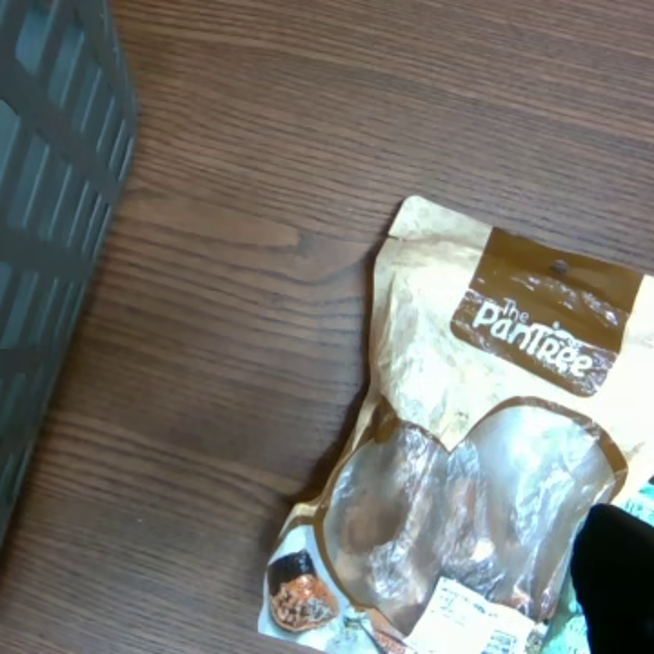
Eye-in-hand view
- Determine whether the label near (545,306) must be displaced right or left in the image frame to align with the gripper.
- Left.
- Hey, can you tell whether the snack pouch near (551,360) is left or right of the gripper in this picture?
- Right.
